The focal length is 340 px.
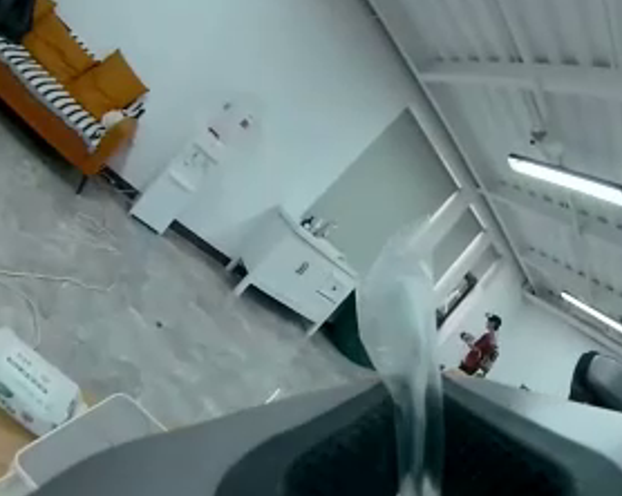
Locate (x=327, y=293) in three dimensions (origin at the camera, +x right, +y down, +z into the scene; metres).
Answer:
(0.158, 0.460, 3.438)

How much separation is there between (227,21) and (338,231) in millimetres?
2347

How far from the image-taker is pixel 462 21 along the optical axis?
2.276 metres

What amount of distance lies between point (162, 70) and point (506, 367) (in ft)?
17.792

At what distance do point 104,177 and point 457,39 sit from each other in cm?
327.0

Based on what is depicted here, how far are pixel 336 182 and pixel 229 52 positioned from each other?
161.4cm

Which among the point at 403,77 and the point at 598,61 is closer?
the point at 598,61

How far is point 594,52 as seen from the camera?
57.88 inches

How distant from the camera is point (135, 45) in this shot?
2.459 meters

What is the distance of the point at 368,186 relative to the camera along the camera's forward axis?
12.117 ft

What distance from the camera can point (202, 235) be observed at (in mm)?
3272

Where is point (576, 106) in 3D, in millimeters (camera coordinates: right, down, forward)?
(2019, -1125, 1965)

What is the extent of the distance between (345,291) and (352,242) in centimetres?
67.2

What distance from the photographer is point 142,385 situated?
4.687 feet

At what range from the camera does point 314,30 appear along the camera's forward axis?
2.801m

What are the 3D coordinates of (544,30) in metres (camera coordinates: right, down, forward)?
(1.528, -1.533, 1.678)

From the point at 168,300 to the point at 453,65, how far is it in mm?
3057

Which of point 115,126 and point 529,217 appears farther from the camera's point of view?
point 529,217

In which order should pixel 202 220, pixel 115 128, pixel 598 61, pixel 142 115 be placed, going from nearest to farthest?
pixel 598 61
pixel 115 128
pixel 142 115
pixel 202 220

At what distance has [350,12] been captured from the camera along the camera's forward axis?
281.6 centimetres

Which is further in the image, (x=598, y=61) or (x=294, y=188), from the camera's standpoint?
(x=294, y=188)

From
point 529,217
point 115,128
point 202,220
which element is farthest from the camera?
point 529,217

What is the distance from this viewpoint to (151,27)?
243.2 centimetres
